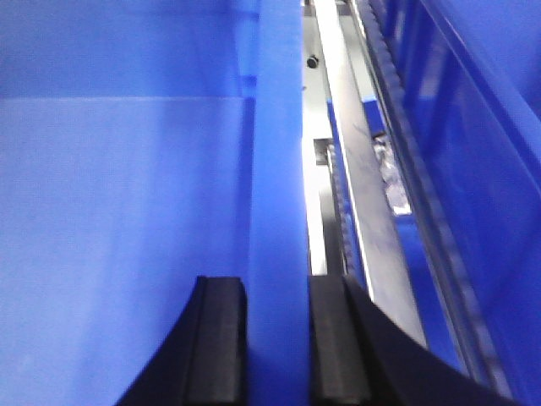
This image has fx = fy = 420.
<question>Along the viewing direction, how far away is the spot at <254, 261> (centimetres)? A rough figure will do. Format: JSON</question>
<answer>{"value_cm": 10}</answer>
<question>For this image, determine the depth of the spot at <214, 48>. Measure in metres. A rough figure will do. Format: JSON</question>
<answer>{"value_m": 0.29}</answer>
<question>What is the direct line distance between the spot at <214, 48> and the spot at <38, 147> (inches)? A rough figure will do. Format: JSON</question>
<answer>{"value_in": 6}</answer>
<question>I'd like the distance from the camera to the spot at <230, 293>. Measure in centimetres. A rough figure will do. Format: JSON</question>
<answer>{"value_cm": 10}</answer>
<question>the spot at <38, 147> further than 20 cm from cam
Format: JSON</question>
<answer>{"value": true}</answer>
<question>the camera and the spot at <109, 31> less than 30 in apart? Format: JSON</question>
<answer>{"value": true}</answer>
